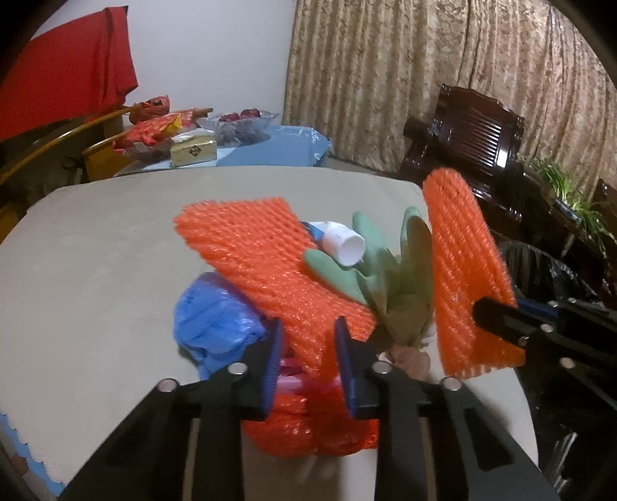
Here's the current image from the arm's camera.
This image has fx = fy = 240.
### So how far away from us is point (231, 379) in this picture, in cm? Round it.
7 cm.

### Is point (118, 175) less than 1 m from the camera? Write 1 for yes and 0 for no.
1

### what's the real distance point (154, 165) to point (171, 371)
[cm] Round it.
That's roughly 58 cm.

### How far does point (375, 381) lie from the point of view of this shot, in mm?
About 73 mm from the camera.

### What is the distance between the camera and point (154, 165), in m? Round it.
0.50 m, roughly.

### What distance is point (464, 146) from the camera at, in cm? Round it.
126 cm or so.

